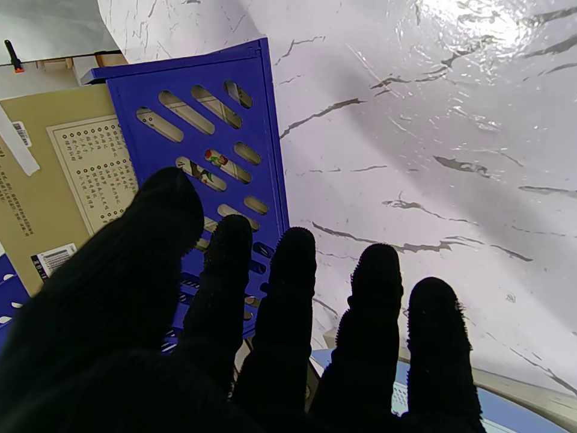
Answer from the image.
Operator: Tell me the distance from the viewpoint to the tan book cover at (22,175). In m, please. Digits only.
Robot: 0.199
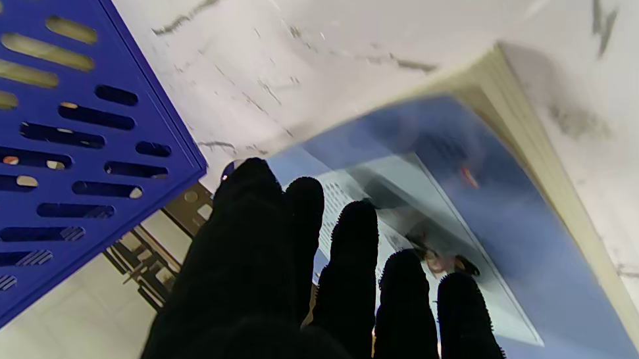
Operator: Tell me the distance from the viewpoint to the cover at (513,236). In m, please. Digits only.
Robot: 0.126
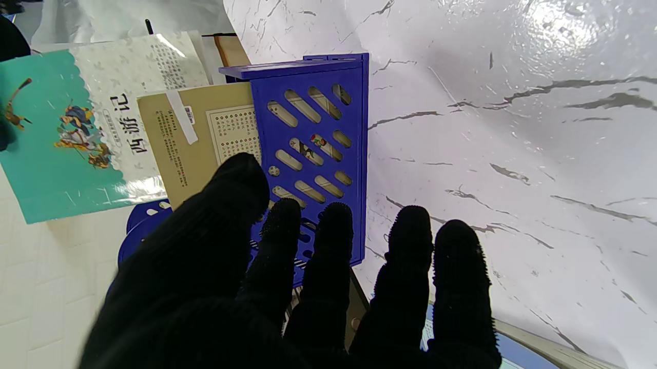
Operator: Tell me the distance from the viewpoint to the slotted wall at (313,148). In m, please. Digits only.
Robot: 0.297
